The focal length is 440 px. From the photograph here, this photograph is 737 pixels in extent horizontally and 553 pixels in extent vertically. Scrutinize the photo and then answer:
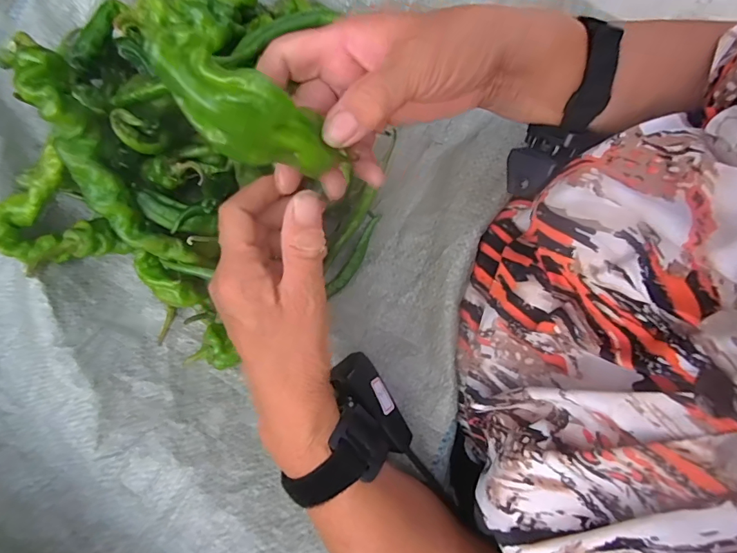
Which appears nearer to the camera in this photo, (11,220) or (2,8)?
(11,220)

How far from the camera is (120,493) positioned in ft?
1.003

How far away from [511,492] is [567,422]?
5.2 centimetres

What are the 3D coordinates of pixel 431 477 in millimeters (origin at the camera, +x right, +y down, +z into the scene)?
(45, 147, 325)

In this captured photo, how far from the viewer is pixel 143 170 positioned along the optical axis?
317mm

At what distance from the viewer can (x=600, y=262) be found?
0.229m

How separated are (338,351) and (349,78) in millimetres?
203

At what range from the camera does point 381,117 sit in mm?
207

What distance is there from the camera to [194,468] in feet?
1.023

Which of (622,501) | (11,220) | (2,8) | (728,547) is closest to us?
(728,547)

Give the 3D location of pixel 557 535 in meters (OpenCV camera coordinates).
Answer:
(0.090, 0.125, 0.219)

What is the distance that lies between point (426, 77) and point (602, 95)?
13.7 centimetres

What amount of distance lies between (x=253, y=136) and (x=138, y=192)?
165 mm

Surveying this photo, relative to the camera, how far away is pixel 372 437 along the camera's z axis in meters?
0.255

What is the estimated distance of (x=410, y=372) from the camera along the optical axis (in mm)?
344

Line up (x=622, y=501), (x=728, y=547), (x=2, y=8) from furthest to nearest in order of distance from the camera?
(x=2, y=8) > (x=622, y=501) > (x=728, y=547)

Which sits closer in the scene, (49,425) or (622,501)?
(622,501)

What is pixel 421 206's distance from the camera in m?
0.385

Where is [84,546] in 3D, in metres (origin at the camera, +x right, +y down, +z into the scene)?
(-0.199, 0.189, 0.288)

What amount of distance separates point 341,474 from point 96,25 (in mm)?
346

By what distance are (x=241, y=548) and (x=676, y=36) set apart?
0.452 metres

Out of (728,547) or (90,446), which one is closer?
(728,547)

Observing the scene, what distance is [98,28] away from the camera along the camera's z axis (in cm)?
29.9
